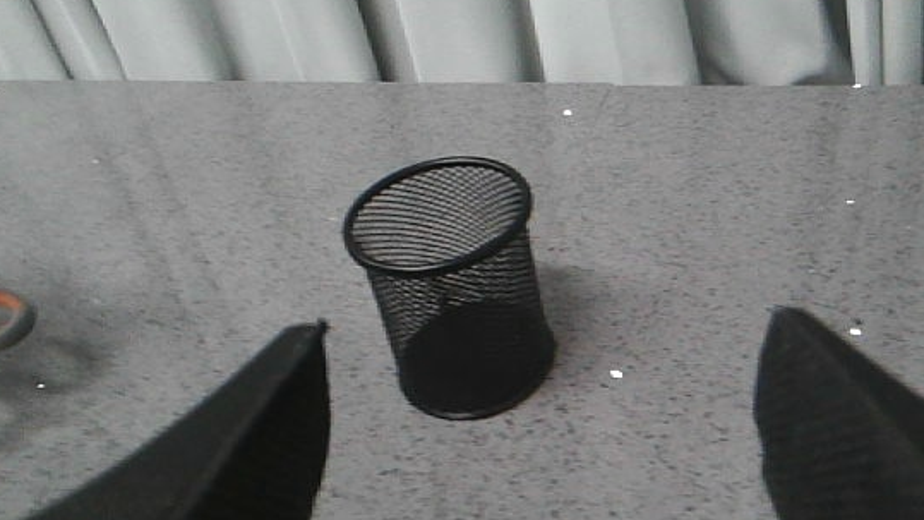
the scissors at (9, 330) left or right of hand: left
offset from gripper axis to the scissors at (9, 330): left by 28.2 cm, then down by 17.8 cm
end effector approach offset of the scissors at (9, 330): 29.4 cm
